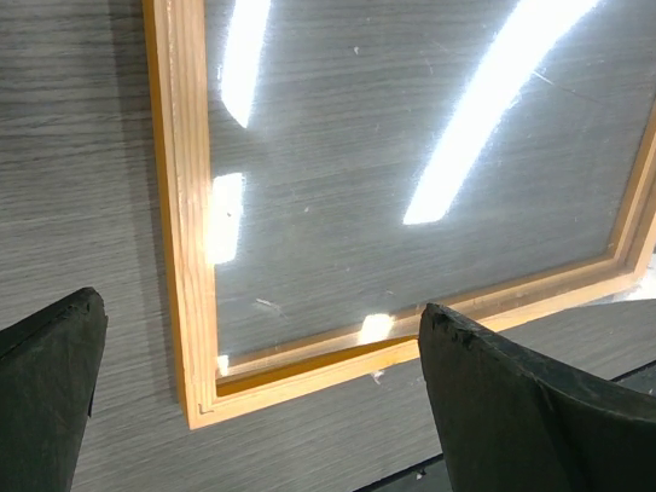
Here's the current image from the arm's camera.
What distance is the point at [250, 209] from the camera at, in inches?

About 9.2 inches.

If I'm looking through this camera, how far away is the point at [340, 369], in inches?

Maybe 11.1 inches.

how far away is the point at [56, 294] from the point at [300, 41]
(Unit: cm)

Straight line: 14.4 centimetres.

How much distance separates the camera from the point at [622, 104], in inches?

It's 13.2 inches away.

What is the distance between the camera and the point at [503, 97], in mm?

Roughly 284 millimetres.

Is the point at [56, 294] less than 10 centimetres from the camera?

No.

